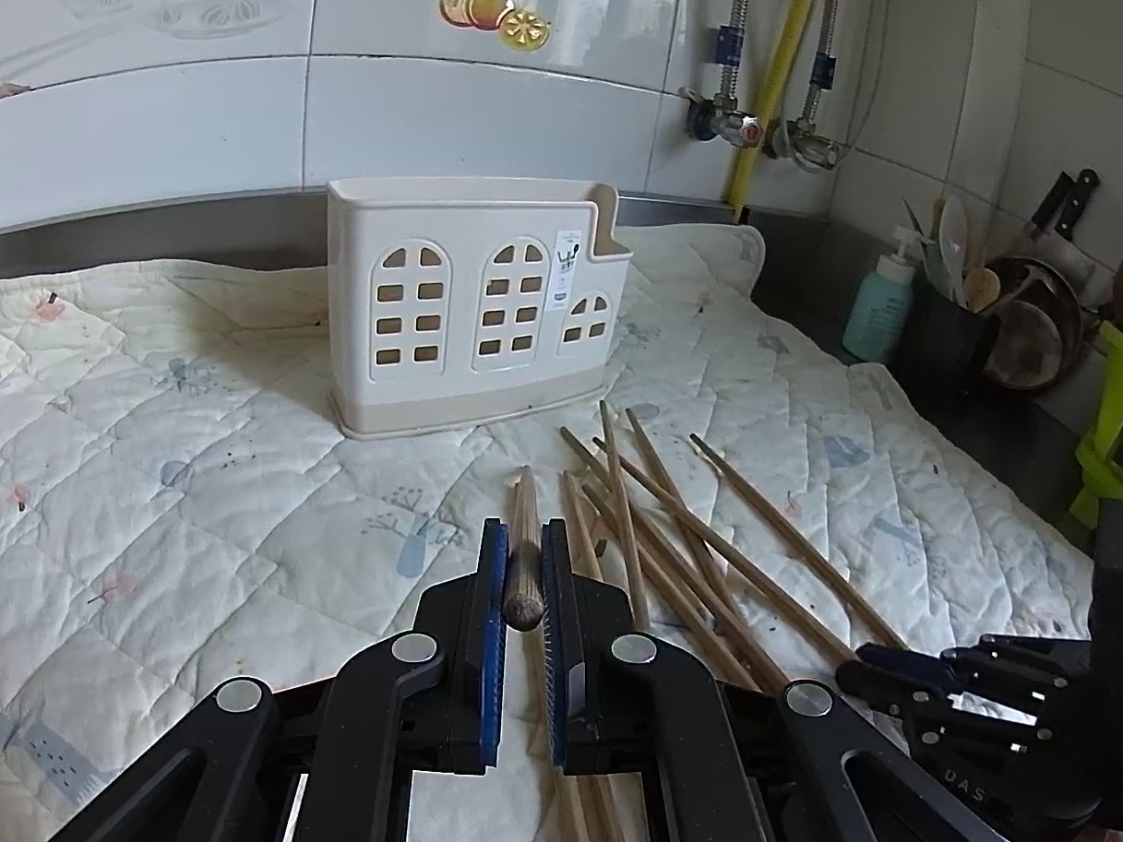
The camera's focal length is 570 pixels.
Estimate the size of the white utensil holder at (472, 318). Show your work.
Physical span ≈ 15.7 cm
Edges: (477, 178), (481, 422)
Span in pixels = √((481 - 477)² + (422 - 178)²) = 244 px
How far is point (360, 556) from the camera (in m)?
0.252
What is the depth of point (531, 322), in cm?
34.3
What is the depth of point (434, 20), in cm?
37.6
